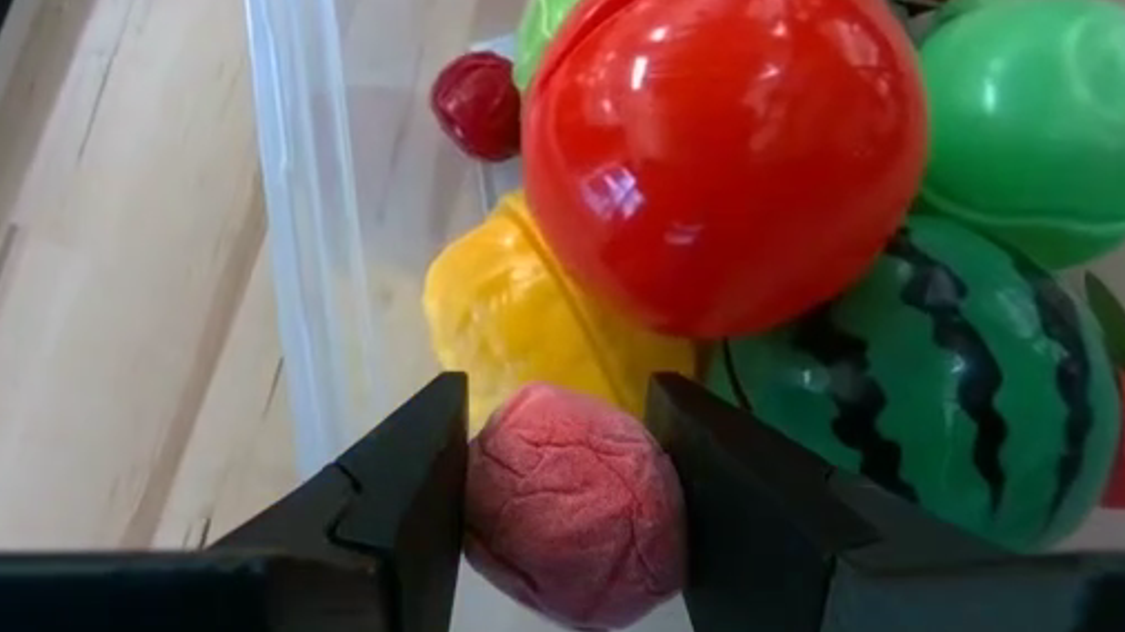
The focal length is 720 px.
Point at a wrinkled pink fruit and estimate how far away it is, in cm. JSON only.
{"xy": [572, 512], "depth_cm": 8.6}
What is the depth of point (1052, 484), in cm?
10.3
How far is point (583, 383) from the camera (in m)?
0.115
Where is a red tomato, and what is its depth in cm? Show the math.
Position in the image: (723, 125)
Edge pixels: (521, 135), (926, 135)
Span in pixels = 926 - 521 = 405 px
Actual span ≈ 5.4 cm
Depth = focal length · actual span / span in pixels = 720 · 5.4 / 405 = 9.6 cm
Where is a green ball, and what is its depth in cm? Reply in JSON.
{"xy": [1057, 125], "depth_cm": 11.4}
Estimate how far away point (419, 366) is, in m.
0.170
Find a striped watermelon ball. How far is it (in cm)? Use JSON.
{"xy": [923, 379], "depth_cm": 10.3}
